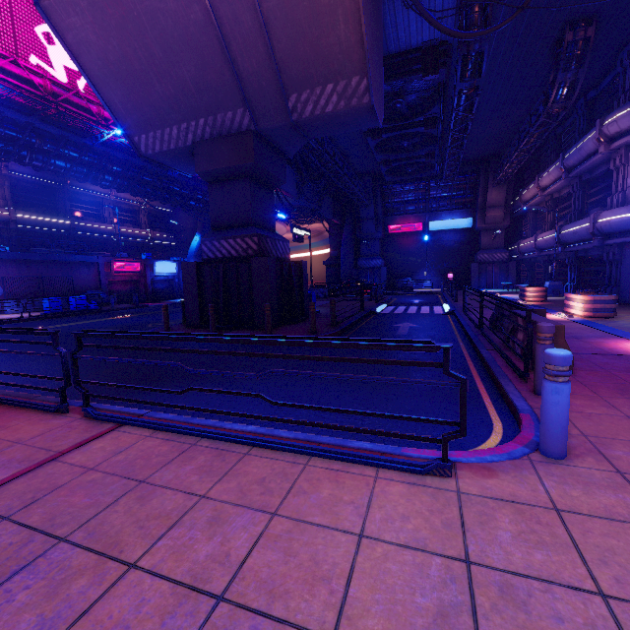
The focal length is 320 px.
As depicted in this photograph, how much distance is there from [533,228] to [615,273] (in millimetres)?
15411

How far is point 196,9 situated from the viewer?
30.5 ft

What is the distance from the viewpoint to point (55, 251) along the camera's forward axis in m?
27.3

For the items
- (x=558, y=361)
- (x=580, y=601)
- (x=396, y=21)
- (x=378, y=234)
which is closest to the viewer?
(x=580, y=601)

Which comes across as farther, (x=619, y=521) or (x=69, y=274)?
(x=69, y=274)

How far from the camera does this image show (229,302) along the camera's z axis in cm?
1243

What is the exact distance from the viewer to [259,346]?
9750mm

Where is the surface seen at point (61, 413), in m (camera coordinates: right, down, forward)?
(-3.77, 1.47, 4.68)

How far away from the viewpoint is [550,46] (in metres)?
15.5

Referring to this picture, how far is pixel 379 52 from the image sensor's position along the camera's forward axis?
36.8 feet

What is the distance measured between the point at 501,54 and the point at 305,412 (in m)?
20.7

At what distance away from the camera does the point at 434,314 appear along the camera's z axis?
1591 centimetres

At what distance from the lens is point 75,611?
1.83 m

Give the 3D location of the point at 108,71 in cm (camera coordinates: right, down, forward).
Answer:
(-732, -865, 1119)

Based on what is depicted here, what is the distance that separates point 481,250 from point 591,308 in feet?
77.7

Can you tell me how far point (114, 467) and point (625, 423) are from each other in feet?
19.1

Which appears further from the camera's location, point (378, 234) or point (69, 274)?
point (378, 234)

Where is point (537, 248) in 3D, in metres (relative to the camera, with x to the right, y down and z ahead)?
(18.02, -5.37, 25.45)

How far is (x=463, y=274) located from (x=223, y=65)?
110ft

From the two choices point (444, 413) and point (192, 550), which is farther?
point (444, 413)

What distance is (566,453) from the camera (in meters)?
3.14

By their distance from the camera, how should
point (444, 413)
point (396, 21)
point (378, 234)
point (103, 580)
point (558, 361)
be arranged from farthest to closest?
point (378, 234), point (396, 21), point (444, 413), point (558, 361), point (103, 580)

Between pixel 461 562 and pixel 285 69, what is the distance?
40.9ft
